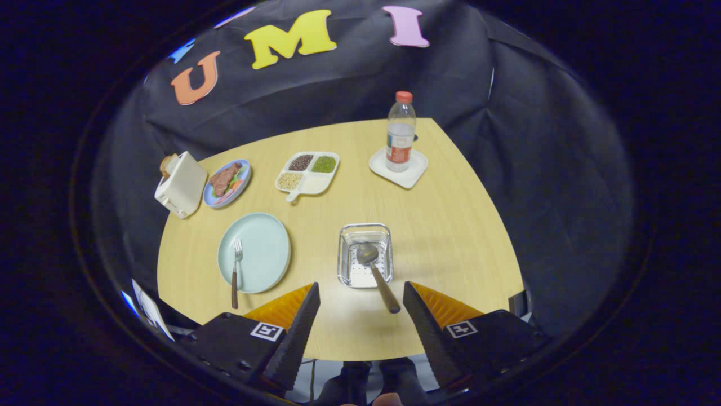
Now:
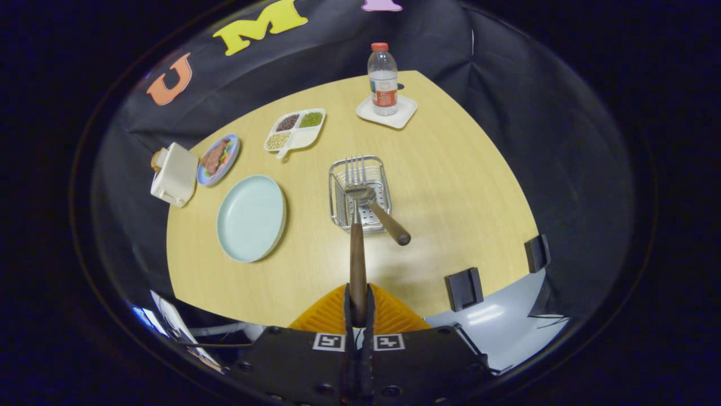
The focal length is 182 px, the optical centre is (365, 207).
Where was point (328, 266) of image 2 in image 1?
[324, 310]
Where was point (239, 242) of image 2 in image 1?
[238, 272]
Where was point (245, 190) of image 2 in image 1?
[251, 224]
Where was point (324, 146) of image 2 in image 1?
[334, 197]
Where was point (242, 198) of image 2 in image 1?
[247, 231]
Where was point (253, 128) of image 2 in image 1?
[266, 158]
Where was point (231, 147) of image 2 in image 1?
[242, 174]
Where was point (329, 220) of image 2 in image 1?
[333, 275]
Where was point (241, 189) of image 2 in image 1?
[247, 223]
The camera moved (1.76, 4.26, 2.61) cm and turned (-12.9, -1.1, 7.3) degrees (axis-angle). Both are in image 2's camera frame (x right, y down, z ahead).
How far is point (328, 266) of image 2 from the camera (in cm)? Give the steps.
Match in image 1: (324, 310)
Lens distortion: too large to triangulate
Estimated depth: about 28.5 cm
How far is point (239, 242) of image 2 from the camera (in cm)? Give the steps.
Match in image 1: (238, 272)
Lens distortion: too large to triangulate
Estimated depth: about 31.7 cm
